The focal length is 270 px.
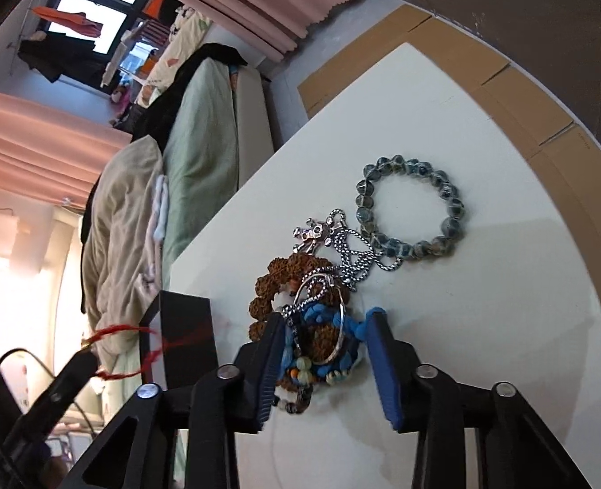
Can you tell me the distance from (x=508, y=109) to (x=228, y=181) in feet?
2.36

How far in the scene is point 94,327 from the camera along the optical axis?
2.864ft

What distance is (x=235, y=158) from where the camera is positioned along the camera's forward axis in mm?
736

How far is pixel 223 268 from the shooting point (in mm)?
278

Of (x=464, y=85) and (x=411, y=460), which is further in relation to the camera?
(x=464, y=85)

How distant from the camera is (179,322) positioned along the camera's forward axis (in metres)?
0.24

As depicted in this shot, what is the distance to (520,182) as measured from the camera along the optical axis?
0.09 metres

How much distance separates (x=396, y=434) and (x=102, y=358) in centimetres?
113.2

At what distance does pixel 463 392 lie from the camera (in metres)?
0.06

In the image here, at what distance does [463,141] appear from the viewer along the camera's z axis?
11.9cm

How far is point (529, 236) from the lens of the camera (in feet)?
0.28

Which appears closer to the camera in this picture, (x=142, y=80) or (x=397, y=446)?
(x=397, y=446)

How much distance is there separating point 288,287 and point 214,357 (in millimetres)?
138

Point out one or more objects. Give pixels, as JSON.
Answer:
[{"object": "silver chain", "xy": [349, 251]}, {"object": "blue cord bracelet", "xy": [318, 336]}]

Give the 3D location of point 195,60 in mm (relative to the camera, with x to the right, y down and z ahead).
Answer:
(-487, -820, 959)

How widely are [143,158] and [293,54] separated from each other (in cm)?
114.5

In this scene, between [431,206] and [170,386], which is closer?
[431,206]

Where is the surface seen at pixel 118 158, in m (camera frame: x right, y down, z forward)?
(-0.542, -0.253, 0.652)
